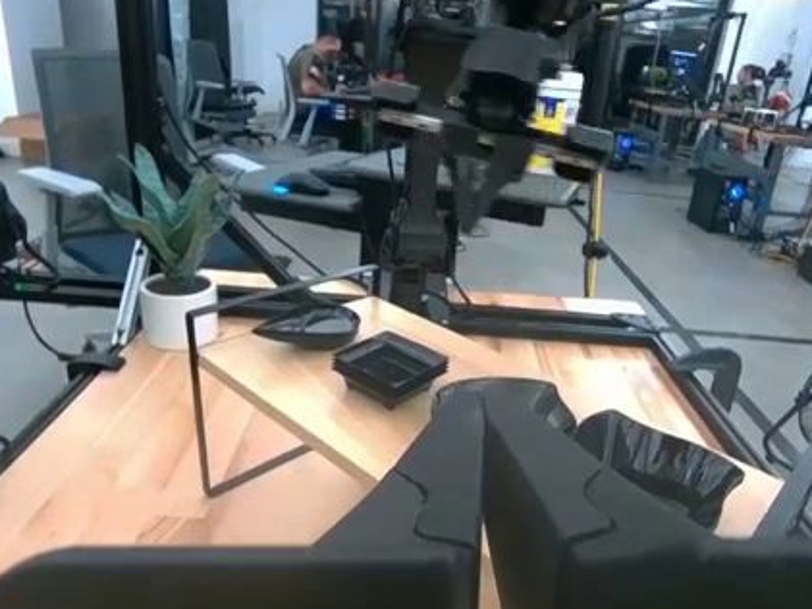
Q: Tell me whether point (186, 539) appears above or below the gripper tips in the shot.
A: Below.
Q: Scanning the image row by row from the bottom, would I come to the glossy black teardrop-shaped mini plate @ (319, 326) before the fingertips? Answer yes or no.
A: No.
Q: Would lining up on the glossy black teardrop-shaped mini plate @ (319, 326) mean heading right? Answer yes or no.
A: No.
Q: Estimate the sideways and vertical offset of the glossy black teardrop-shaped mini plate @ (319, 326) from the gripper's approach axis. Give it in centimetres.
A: 10 to the left and 14 down
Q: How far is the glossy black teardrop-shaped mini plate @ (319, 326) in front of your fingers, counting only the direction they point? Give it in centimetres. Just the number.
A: 38
